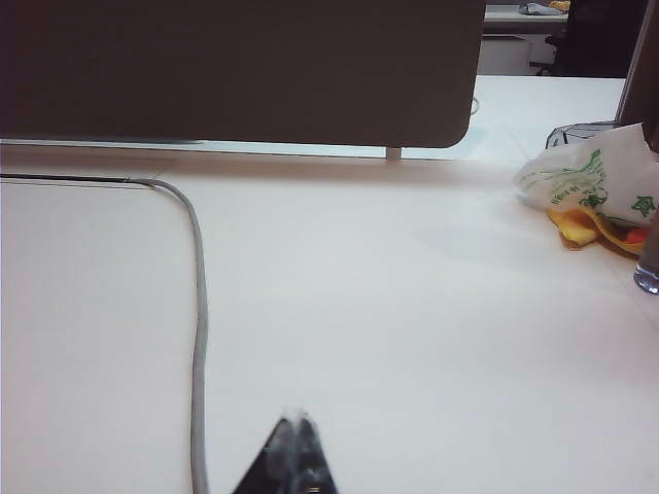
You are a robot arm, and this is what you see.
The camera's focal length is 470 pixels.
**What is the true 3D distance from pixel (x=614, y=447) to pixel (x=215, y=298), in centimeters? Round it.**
30

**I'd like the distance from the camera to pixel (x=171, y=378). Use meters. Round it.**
0.32

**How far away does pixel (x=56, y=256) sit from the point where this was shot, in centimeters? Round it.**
45

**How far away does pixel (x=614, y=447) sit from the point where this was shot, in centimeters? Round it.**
27

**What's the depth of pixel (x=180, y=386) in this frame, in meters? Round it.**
0.31

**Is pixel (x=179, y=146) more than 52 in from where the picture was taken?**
No.

